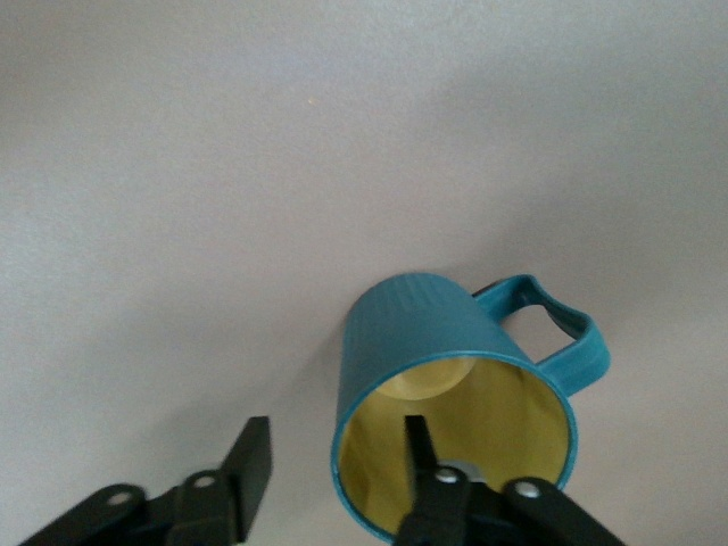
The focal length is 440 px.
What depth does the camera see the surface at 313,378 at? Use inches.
9.4
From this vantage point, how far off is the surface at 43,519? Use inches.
10.3
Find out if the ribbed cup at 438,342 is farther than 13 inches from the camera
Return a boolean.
false
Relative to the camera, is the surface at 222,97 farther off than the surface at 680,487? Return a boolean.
false
